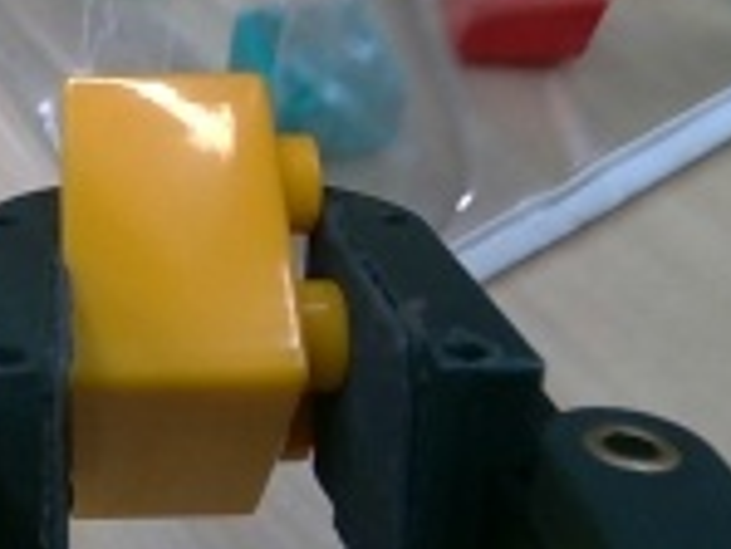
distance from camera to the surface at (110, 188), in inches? about 3.6 in
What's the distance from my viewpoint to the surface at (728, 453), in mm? about 230 mm
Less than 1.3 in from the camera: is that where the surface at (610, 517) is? no
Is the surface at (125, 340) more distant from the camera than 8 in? no
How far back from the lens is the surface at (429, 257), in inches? about 3.6 in
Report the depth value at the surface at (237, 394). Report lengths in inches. about 3.4 in
